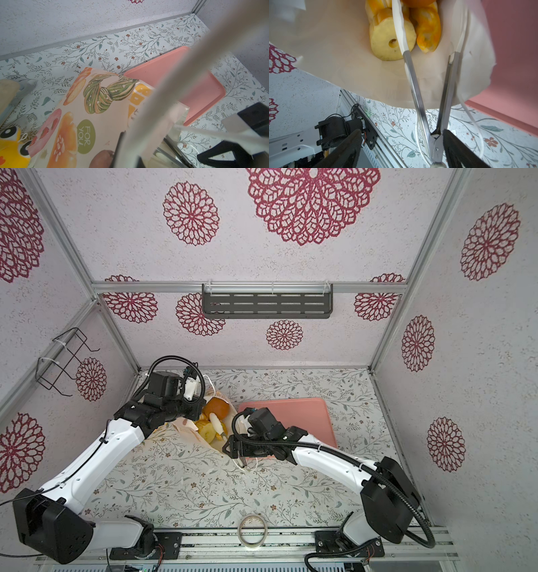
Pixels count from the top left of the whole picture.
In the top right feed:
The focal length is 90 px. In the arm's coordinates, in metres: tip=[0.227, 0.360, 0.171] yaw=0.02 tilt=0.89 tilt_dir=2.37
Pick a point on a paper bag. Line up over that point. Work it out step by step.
Paper bag: at (334, 69)
Where the gripper would land: (445, 112)
Offset right in the image ~ -0.086 m
Offset up in the image ~ 0.070 m
Image right, in the arm's axes = (cos(yaw), sin(yaw)) = (cos(0.02), sin(0.02)) = (1.000, 0.020)
Image up, in the arm's axes = (-sin(yaw), cos(yaw)) = (-0.020, 1.000)
Move = offset right * image right + offset up * image up = -0.086 * (1.000, 0.020) + 0.070 * (-0.020, 1.000) = (-0.087, 0.068) m
New position = tip + move = (0.227, 0.360) + (-0.087, 0.068) = (0.140, 0.428) m
Length of the move = sqrt((-0.087)**2 + 0.068**2) = 0.110 m
Lined up before the move (within 0.02 m)? 0.110 >= 0.02, so no
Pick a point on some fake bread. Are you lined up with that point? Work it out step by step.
Fake bread: at (391, 42)
Where the gripper would land: (445, 112)
Offset right in the image ~ -0.050 m
Offset up in the image ~ 0.122 m
Image right, in the arm's axes = (cos(yaw), sin(yaw)) = (cos(0.02), sin(0.02)) = (1.000, 0.020)
Image up, in the arm's axes = (-sin(yaw), cos(yaw)) = (-0.020, 1.000)
Move = offset right * image right + offset up * image up = -0.050 * (1.000, 0.020) + 0.122 * (-0.020, 1.000) = (-0.052, 0.121) m
New position = tip + move = (0.227, 0.360) + (-0.052, 0.121) = (0.175, 0.481) m
Length of the move = sqrt((-0.052)**2 + 0.121**2) = 0.132 m
Lined up (within 0.02 m)? 0.132 >= 0.02, so no
